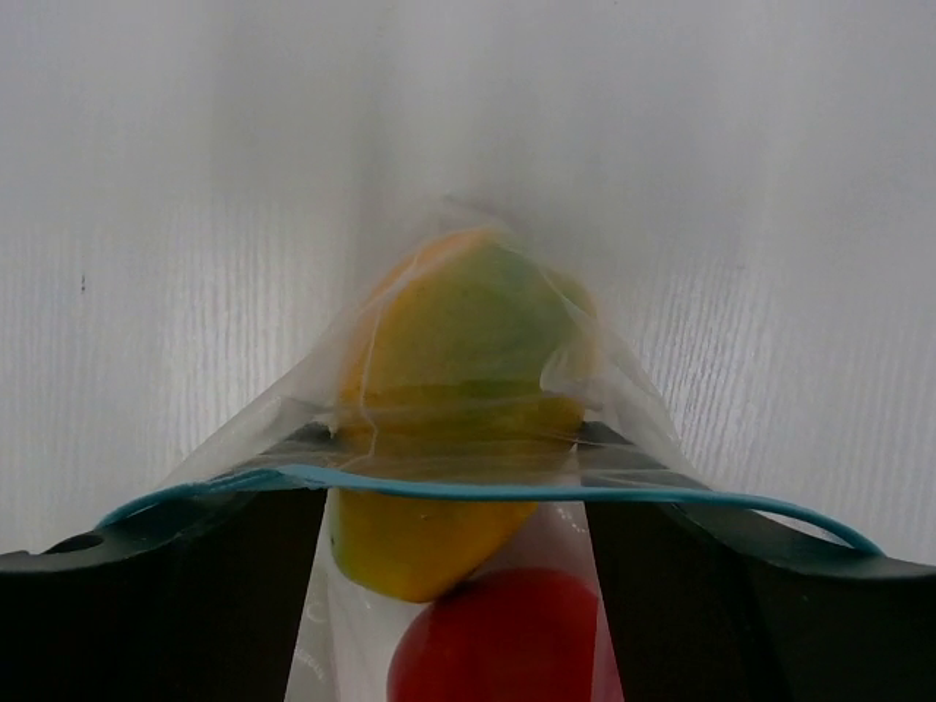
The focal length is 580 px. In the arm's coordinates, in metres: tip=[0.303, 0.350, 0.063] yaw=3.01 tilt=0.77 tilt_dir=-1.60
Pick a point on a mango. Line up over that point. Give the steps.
Mango: at (459, 335)
Going straight down, the gripper lands at: (453, 433)
Gap right in the picture: about 0.002 m
Gap up in the picture: about 0.026 m
Picture right, in the arm's axes = (cos(yaw), sin(yaw)) = (cos(3.01), sin(3.01)) = (-0.991, 0.131)
Picture up, in the arm's axes = (-sin(yaw), cos(yaw)) = (-0.131, -0.991)
Move = gap right * picture right + gap up * picture up = 0.002 * (-0.991, 0.131) + 0.026 * (-0.131, -0.991) = (-0.005, -0.026) m
New position = tip + move = (0.303, 0.350) + (-0.005, -0.026) = (0.298, 0.324) m
Distance to move = sqrt((-0.005)^2 + (-0.026)^2) = 0.026 m
Lined up before moving (within 0.02 m)? 0.026 >= 0.02, so no
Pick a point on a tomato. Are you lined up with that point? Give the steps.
Tomato: at (512, 636)
Going straight down, the gripper lands at: (453, 433)
Gap right in the picture: about 0.016 m
Gap up in the picture: about -0.052 m
Picture right, in the arm's axes = (cos(yaw), sin(yaw)) = (cos(3.01), sin(3.01)) = (-0.991, 0.131)
Picture up, in the arm's axes = (-sin(yaw), cos(yaw)) = (-0.131, -0.991)
Move = gap right * picture right + gap up * picture up = 0.016 * (-0.991, 0.131) + (-0.052) * (-0.131, -0.991) = (-0.009, 0.054) m
New position = tip + move = (0.303, 0.350) + (-0.009, 0.054) = (0.294, 0.404) m
Distance to move = sqrt((-0.009)^2 + 0.054^2) = 0.055 m
Lined up (within 0.02 m)? 0.055 >= 0.02, so no
